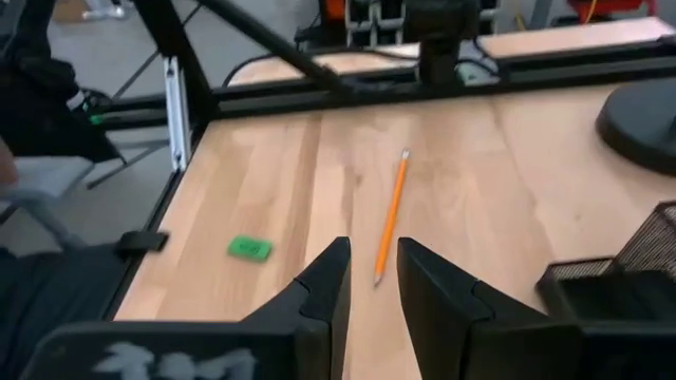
Q1. The green eraser at (x=251, y=248) closer than 50 centimeters to the fingertips?
A1. yes

Q2. Along the approach vector, what's the offset from the TCP to the orange pencil at (x=386, y=239) in cm?
A2. The forward offset of the orange pencil at (x=386, y=239) from the gripper's fingertips along the approach axis is 21 centimeters.

Q3. How far must the arm move sideways so the gripper is aligned with the orange pencil at (x=386, y=239) in cm?
A3. Taken left-right from the claw, the orange pencil at (x=386, y=239) is located 4 centimeters to the right.

